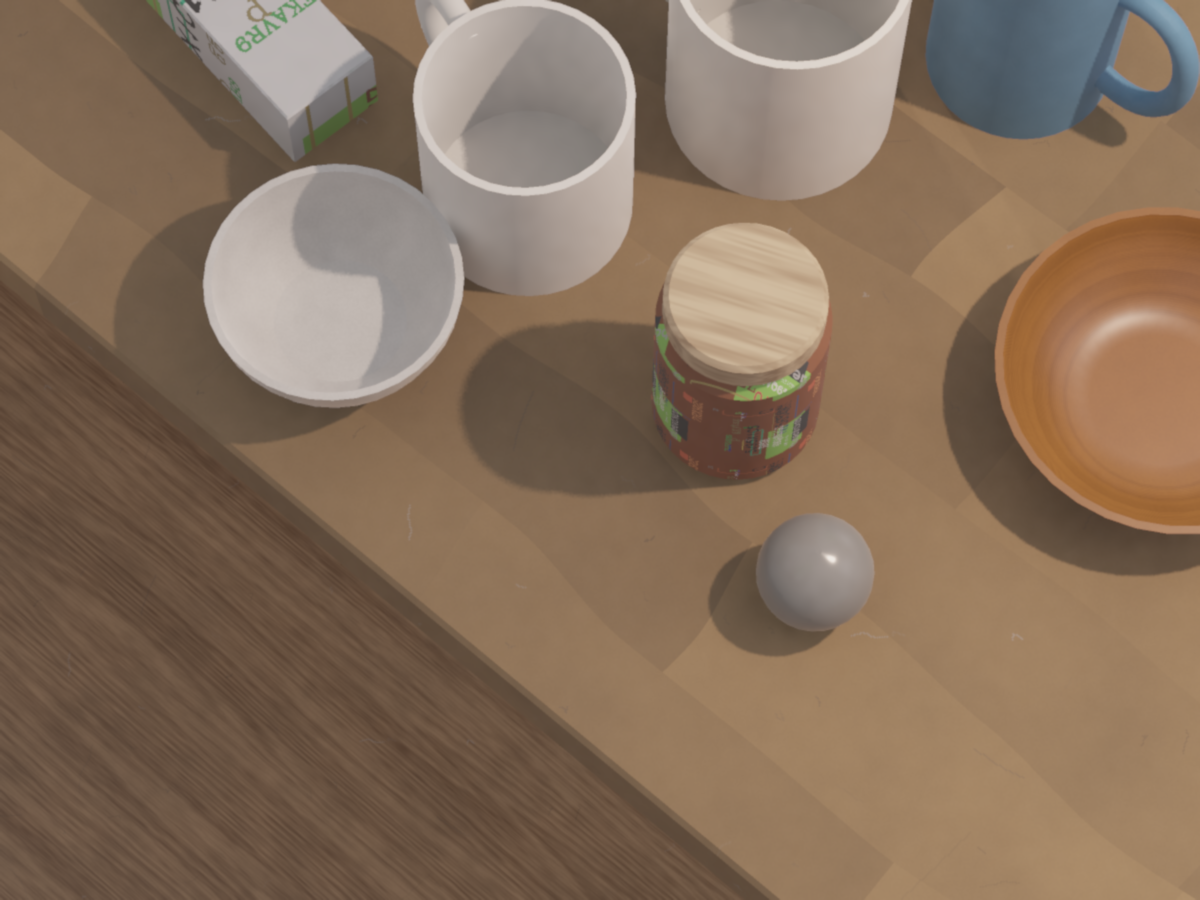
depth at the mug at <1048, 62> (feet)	4.2
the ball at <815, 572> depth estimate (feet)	4.0
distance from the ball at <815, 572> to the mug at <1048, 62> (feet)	0.7
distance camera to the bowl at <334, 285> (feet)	4.2
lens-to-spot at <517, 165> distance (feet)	4.3
